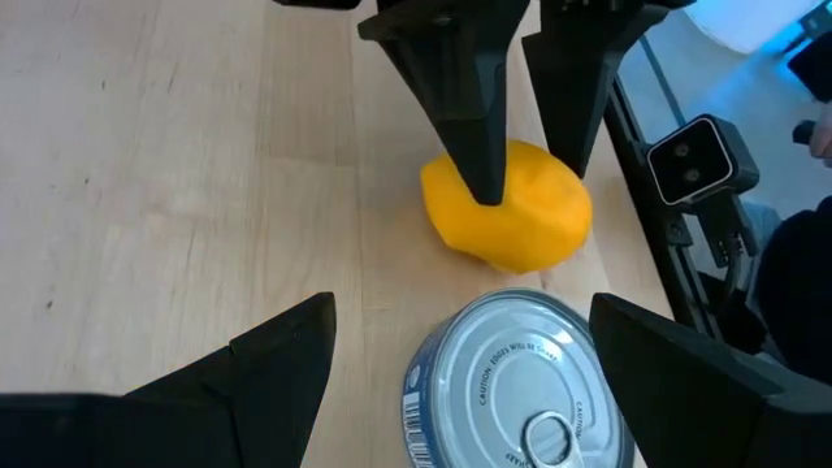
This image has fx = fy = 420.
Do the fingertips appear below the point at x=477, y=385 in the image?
No.
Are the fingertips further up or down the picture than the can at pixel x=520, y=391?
In the picture, the fingertips appear further up.
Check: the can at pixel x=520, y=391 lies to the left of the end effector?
No
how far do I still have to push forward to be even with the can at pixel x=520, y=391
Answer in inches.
Still 1.3 in.
